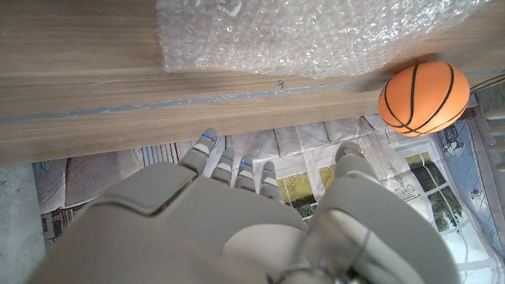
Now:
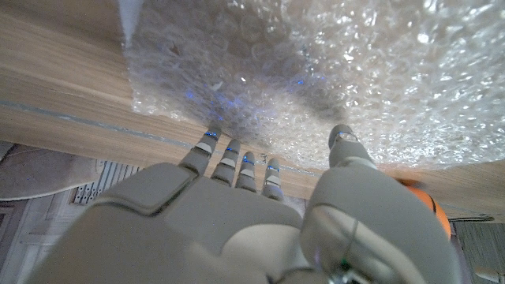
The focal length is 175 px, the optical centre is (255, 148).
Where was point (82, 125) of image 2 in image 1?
[120, 114]
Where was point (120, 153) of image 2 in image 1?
[153, 133]
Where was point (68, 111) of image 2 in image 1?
[108, 102]
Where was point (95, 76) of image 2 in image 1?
[128, 52]
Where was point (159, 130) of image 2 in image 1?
[185, 91]
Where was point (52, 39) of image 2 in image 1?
[91, 26]
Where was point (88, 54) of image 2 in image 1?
[121, 28]
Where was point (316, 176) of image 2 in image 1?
[331, 88]
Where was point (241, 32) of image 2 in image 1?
out of view
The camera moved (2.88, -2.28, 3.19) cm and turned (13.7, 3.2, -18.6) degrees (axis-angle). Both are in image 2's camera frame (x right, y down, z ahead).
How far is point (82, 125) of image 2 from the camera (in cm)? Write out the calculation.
Match in image 1: (120, 114)
Lens distortion: small
With the camera's turn undone = (120, 114) rotated by (-13.7, -3.2, 18.6) degrees = (122, 113)
Parallax in x = 122 - 82 = 40 px
Pixels from centre = 122 - 255 = -133 px
Depth = (focal length × move right - pixels from centre × move ahead) / parallax = (175 × 2.88 - (-133) × 3.19) / 40 = (504 - (-424.27)) / 40 = 928.27 / 40 = 23.2 cm
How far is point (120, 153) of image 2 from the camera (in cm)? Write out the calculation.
Match in image 1: (153, 133)
Lens distortion: small
With the camera's turn undone = (153, 133) rotated by (-13.7, -3.2, 18.6) degrees = (145, 140)
Parallax in x = 145 - 120 = 25 px
Pixels from centre = 145 - 255 = -110 px
Depth = (focal length × move right - pixels from centre × move ahead) / parallax = (175 × 2.88 - (-110) × 3.19) / 25 = (504 - (-350.9)) / 25 = 854.9 / 25 = 34.2 cm
